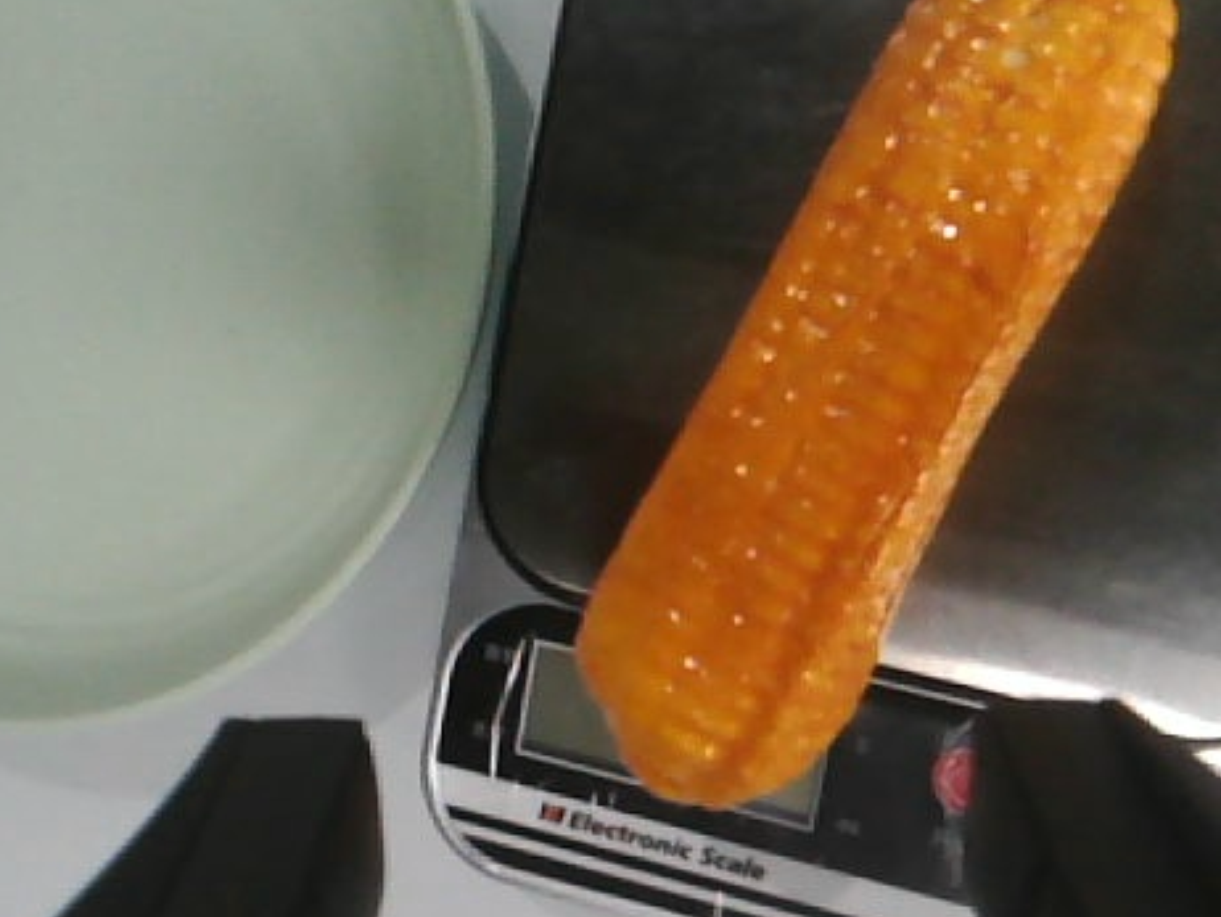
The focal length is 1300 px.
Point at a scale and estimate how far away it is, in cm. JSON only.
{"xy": [1153, 545], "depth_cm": 19.6}
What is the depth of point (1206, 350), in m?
0.193
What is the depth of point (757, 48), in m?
0.204
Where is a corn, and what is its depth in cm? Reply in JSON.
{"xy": [736, 624], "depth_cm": 16.8}
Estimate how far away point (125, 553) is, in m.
0.264
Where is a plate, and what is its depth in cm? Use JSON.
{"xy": [149, 125], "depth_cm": 26.1}
